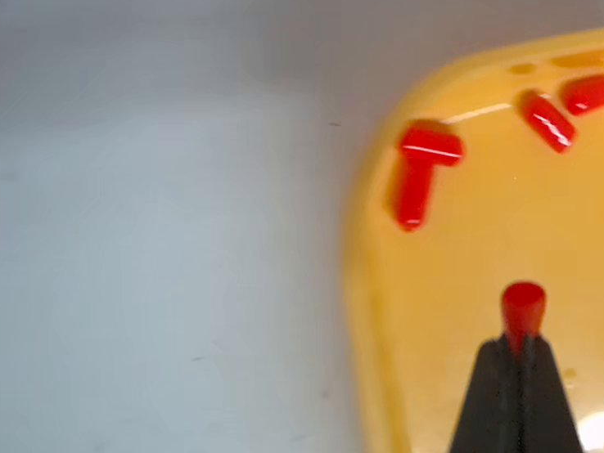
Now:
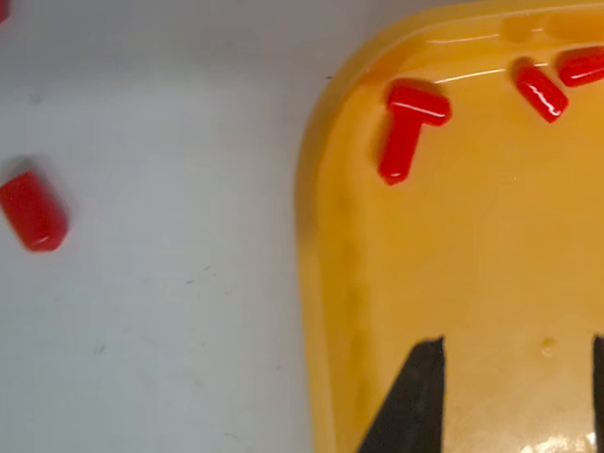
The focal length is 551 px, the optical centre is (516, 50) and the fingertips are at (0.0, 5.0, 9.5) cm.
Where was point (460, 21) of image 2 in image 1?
[481, 69]
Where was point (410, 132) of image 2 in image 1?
[424, 174]
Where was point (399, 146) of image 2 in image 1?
[415, 191]
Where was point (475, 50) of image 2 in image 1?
[484, 86]
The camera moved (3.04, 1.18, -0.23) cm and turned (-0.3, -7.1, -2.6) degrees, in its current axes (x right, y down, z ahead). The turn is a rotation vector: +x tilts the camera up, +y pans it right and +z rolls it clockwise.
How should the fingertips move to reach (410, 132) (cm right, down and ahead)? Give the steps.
Same point in image 1: (424, 174)
Lens distortion: small
Without the rotation = (424, 174) rotated by (0.3, 7.1, 2.6) degrees = (488, 167)
Parallax in x = 488 - 410 = 78 px
Pixels from centre = 488 - 516 = -28 px
Depth = (focal length * move right - pixels from centre * move ahead) / parallax = (551 * 3.04 - (-28) * (-0.23)) / 78 = (1675.04 - 6.44) / 78 = 1668.6 / 78 = 21.4 cm
Right of the camera ~ -4.1 cm
Down from the camera ~ 3.0 cm
Offset = (right, down, depth) - fingertips = (-4.1, 3.0, 21.4) - (0.0, 5.0, 9.5) = (-4.1, -2.0, 11.9) cm
If I closed now, would that point be between the fingertips? no
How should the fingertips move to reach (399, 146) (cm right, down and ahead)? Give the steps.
Same point in image 1: (415, 191)
Lens distortion: small
Without the rotation = (415, 191) rotated by (0.3, 7.1, 2.6) degrees = (478, 183)
Parallax in x = 478 - 399 = 79 px
Pixels from centre = 478 - 516 = -38 px
Depth = (focal length * move right - pixels from centre * move ahead) / parallax = (551 * 3.04 - (-38) * (-0.23)) / 79 = (1675.04 - 8.74) / 79 = 1666.3 / 79 = 21.1 cm
Right of the camera ~ -4.5 cm
Down from the camera ~ 3.4 cm
Offset = (right, down, depth) - fingertips = (-4.5, 3.4, 21.1) - (0.0, 5.0, 9.5) = (-4.5, -1.6, 11.6) cm
If I closed now, would that point be between the fingertips? no
